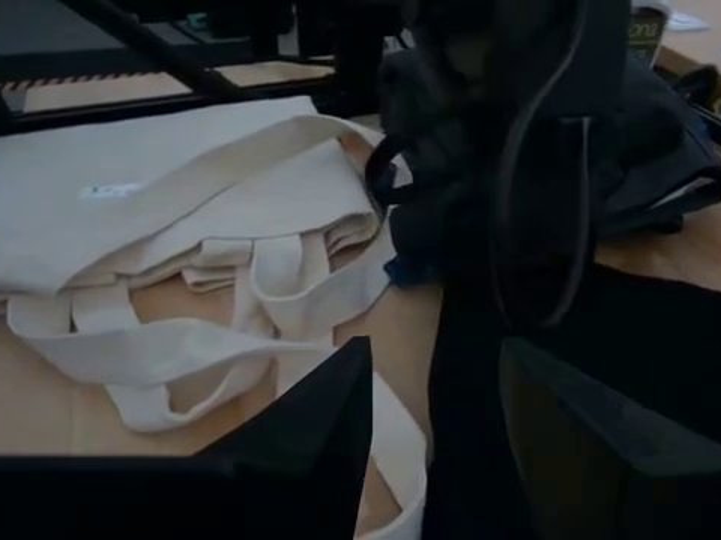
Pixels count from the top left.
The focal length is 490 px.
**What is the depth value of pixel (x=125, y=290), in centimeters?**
34.3

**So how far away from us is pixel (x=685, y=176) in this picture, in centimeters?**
35.4

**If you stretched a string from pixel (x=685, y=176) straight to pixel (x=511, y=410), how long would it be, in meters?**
0.354

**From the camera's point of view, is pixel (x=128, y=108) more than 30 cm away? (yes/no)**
yes

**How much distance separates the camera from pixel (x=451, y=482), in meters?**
0.251

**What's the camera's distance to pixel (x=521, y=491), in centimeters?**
24.5

